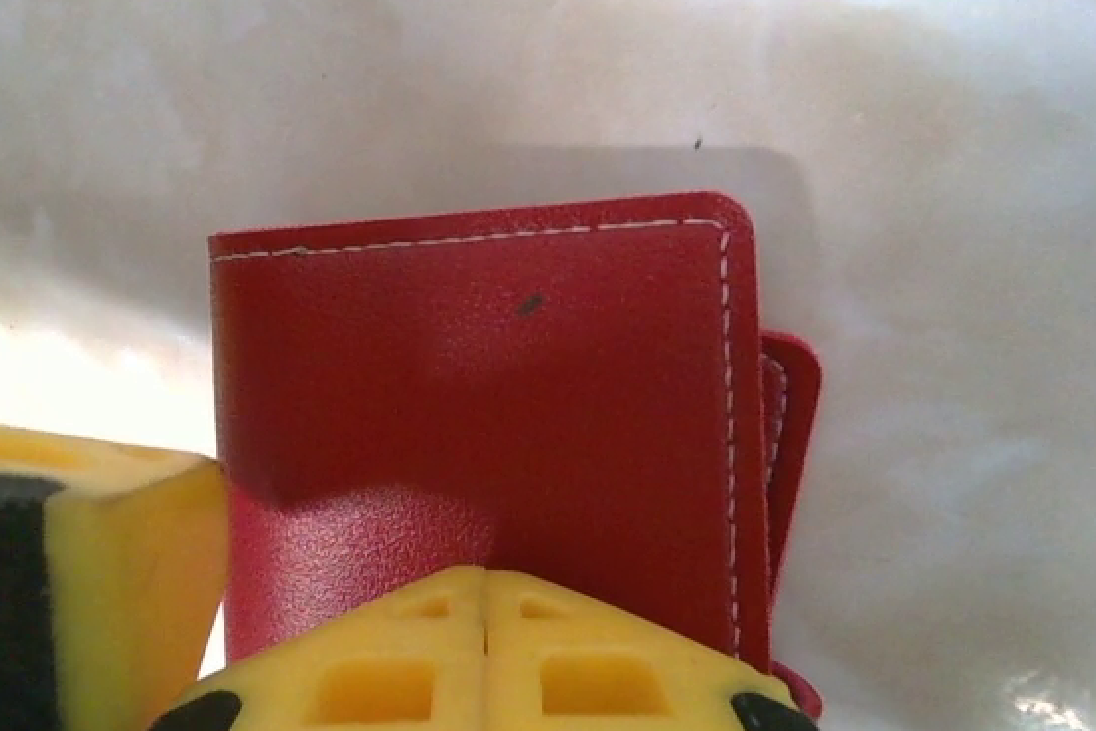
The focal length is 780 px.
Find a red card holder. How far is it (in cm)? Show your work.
Position in the image: (519, 388)
Endpoints: (221, 452), (761, 430)
Apparent span = √((761 - 221)² + (452 - 430)²) = 540 px
Real span ≈ 6.6 cm
Depth = focal length · real span / apparent span = 780 · 6.6 / 540 = 9.5 cm
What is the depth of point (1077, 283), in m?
0.08
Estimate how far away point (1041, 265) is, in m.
0.08
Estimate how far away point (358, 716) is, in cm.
7.1
